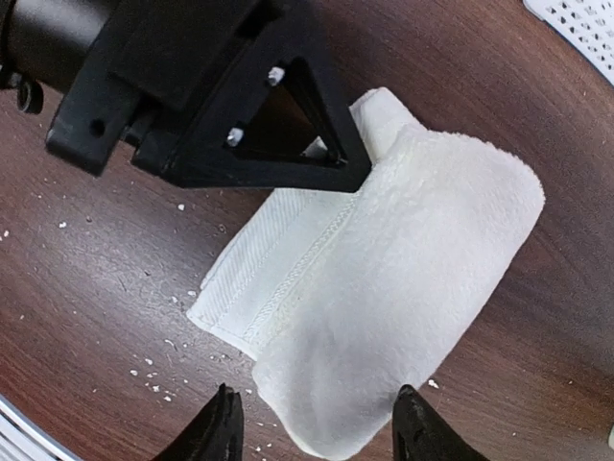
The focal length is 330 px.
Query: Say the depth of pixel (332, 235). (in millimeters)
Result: 135 millimeters.
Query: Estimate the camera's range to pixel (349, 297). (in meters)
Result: 0.115 meters.
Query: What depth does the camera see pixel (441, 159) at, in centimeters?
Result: 10.9 centimeters.
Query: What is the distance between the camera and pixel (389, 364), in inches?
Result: 4.0 inches.
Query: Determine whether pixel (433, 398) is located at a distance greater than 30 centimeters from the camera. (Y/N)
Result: N.
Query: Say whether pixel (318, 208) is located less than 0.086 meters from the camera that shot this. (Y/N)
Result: N.
